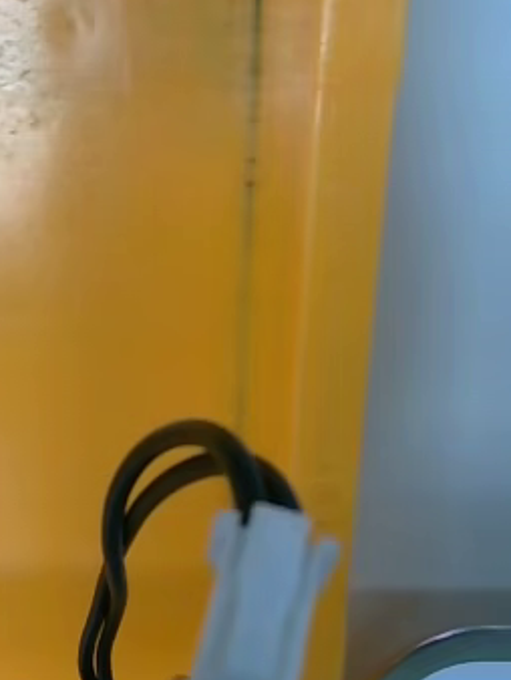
Operator: The point at (x=347, y=23) and the point at (x=105, y=330): which one is nearer to the camera?
Robot: the point at (x=347, y=23)
Operator: From where this photo was taken, how far away is the point at (x=157, y=296)? Give it in cm. A rough figure will do.
Robot: 23 centimeters
Operator: hey which is further back, the point at (x=103, y=145) or the point at (x=377, y=250)
Robot: the point at (x=103, y=145)
Operator: Which object lies further away from the lens, the point at (x=149, y=113) or the point at (x=322, y=23)?
Robot: the point at (x=149, y=113)
